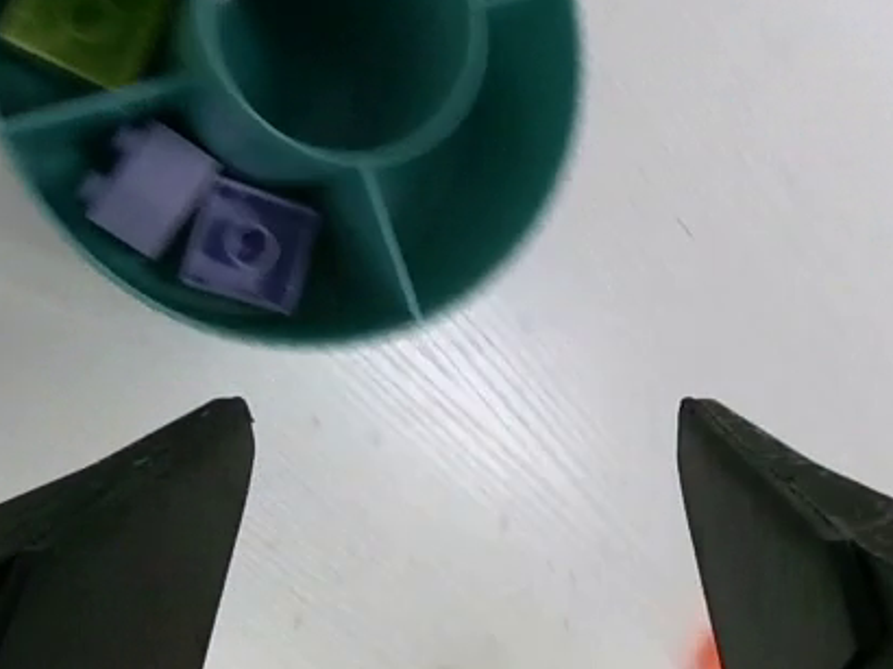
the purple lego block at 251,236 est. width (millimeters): 33
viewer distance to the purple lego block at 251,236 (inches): 10
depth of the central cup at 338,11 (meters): 0.25
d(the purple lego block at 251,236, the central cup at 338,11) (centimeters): 7
